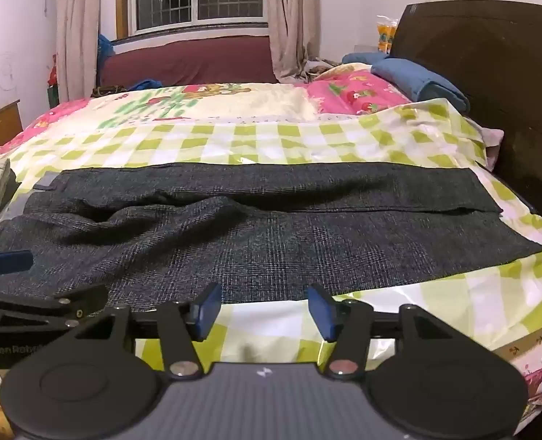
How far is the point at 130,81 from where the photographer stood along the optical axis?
74.22 inches

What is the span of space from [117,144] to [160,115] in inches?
8.56

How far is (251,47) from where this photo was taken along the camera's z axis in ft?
6.13

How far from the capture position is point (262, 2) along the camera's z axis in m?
1.83

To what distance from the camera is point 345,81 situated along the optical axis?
0.88 metres

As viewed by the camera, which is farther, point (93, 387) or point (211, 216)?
point (211, 216)

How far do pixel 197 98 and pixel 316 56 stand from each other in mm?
1604

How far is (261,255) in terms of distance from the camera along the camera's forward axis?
0.27 metres

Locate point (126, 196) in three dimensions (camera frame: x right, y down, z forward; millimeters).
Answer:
(-186, -31, 314)

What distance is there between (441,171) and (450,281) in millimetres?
337

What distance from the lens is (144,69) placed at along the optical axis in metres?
1.86

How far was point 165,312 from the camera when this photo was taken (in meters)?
0.08

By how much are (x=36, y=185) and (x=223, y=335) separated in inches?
18.06

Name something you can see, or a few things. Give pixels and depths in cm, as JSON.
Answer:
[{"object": "green-and-white checked sheet", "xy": [304, 141], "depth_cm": 62.2}]

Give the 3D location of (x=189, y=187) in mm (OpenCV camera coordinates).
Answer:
(-105, -43, 337)

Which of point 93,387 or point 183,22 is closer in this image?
point 93,387

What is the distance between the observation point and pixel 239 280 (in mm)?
246

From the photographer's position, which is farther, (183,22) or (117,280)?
(183,22)
